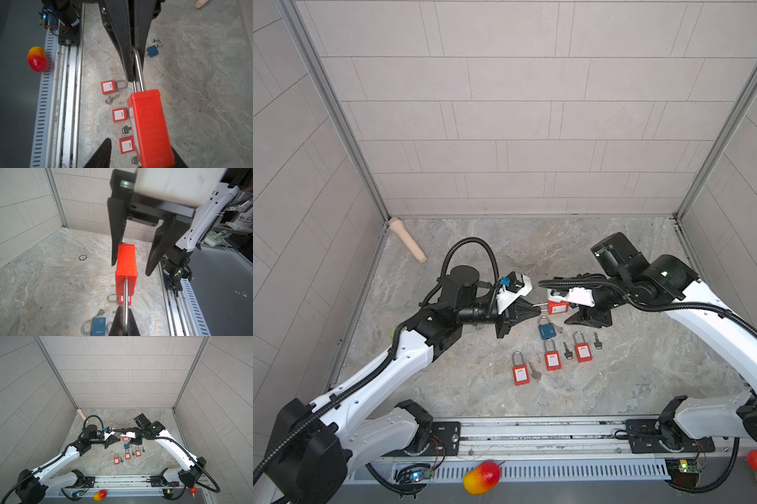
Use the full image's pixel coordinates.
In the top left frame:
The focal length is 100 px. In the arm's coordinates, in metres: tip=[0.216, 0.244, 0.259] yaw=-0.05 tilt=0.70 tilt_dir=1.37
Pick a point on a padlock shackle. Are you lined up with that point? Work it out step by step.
Padlock shackle: pixel (139, 70)
Going straight down, the gripper lands at: (132, 144)
Offset right in the image ≈ 0.002 m
Offset up in the image ≈ 0.059 m
Image right, in the arm's axes = (cos(yaw), sin(yaw)) = (cos(-0.05), sin(-0.05)) = (0.999, -0.050)
Image up, in the arm's axes = (-sin(yaw), cos(yaw)) = (0.050, 0.999)
Move = offset right · image right + offset up · image up = 0.002 · (0.999, -0.050) + 0.059 · (0.050, 0.999) = (0.005, 0.059) m
Target = tip + move = (0.216, 0.244) + (0.005, 0.059) = (0.221, 0.303) m
Distance to move = √(0.005² + 0.059²) = 0.059 m
Lined up (within 0.02 m)? 0.059 ≥ 0.02, so no
